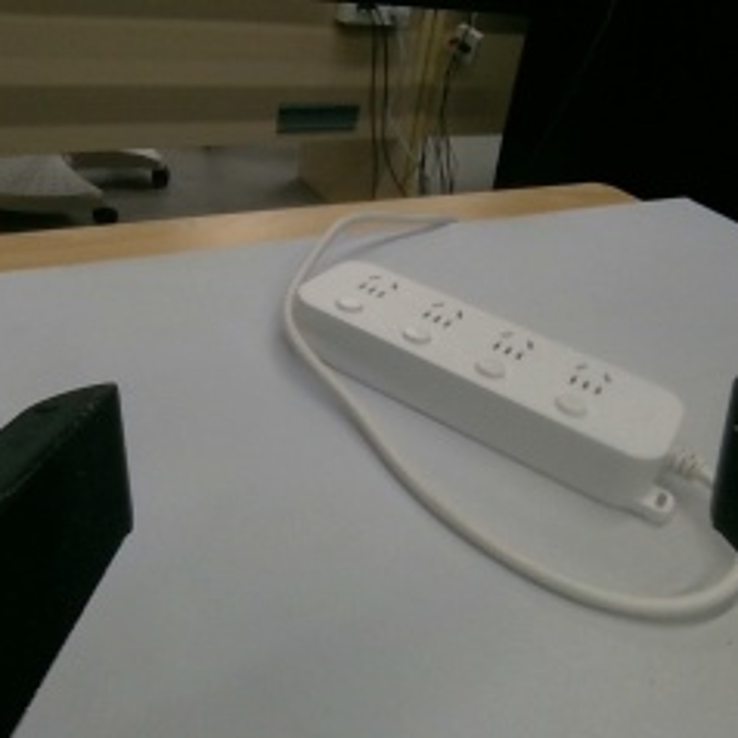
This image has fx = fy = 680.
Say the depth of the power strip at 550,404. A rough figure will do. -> Looks like 12 in.
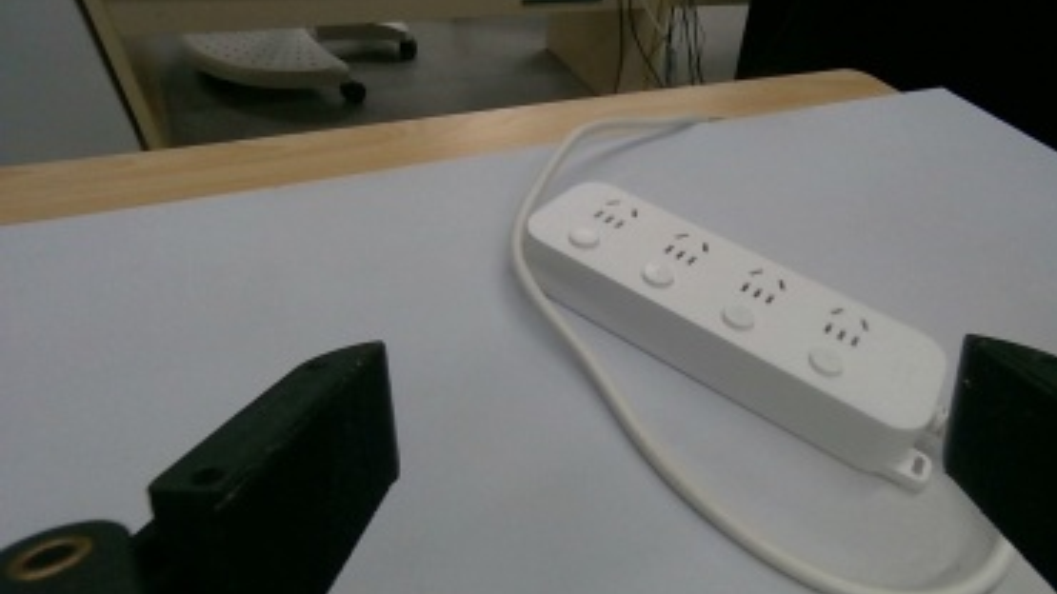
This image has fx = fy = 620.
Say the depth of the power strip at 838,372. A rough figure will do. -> Looks like 10 in.
